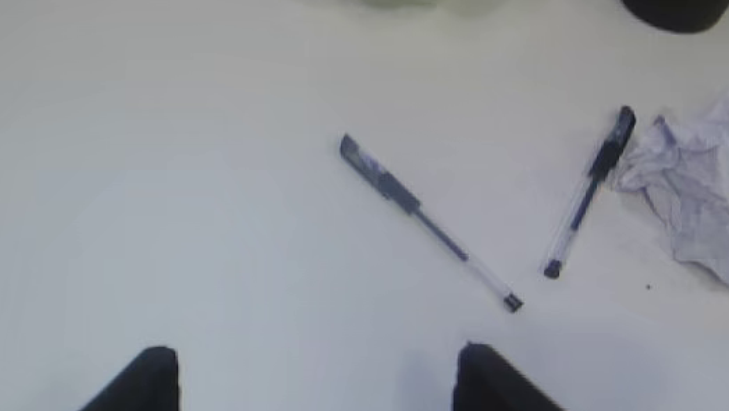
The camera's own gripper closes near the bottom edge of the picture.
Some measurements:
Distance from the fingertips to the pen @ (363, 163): 321 mm.
